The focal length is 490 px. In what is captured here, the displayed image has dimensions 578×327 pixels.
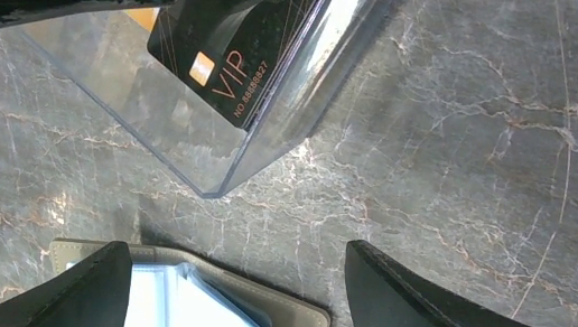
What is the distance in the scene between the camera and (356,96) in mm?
186

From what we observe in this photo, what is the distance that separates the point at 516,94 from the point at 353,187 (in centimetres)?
6.6

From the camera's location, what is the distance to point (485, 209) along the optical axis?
0.578ft

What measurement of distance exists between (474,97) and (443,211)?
4.3cm

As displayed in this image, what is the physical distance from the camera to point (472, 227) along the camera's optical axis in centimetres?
18.0

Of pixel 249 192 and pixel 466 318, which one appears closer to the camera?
pixel 466 318

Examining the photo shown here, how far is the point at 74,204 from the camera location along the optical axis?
29.0cm

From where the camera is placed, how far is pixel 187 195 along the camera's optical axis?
24.2 centimetres

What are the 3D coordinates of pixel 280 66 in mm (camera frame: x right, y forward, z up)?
(-3, 168, 33)

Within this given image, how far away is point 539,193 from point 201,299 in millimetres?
156

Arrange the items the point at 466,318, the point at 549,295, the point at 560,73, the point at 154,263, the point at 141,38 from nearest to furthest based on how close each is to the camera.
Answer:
the point at 466,318
the point at 560,73
the point at 549,295
the point at 141,38
the point at 154,263

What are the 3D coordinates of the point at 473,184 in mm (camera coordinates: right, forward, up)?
(64, 175, -8)

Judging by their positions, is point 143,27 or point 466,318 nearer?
point 466,318

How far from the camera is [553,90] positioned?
0.513 ft

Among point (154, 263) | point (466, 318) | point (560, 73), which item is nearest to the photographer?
point (466, 318)

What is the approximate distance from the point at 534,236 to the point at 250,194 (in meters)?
0.11

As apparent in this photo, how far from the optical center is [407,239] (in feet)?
0.63

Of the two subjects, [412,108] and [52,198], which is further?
[52,198]

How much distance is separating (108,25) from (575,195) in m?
0.21

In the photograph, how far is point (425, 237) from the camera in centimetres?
19.0

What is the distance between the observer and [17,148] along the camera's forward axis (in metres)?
0.30

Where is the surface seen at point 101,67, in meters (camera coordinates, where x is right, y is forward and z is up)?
(-0.096, 0.242, 0.049)
